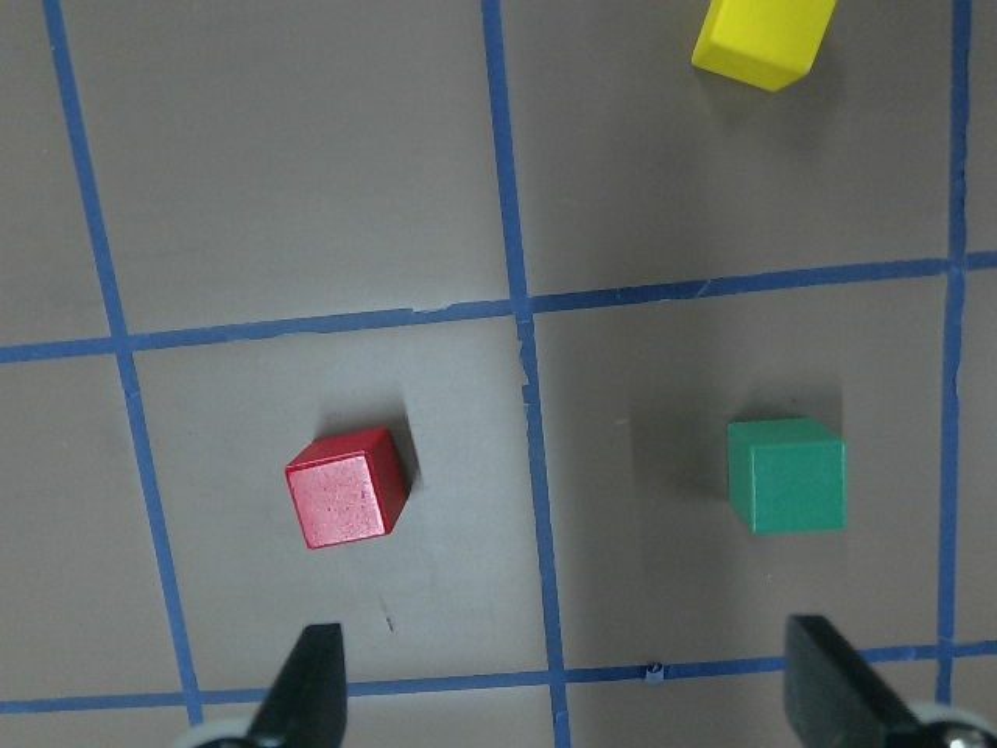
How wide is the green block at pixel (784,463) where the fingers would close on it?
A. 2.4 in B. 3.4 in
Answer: A. 2.4 in
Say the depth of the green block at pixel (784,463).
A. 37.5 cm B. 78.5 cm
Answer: A. 37.5 cm
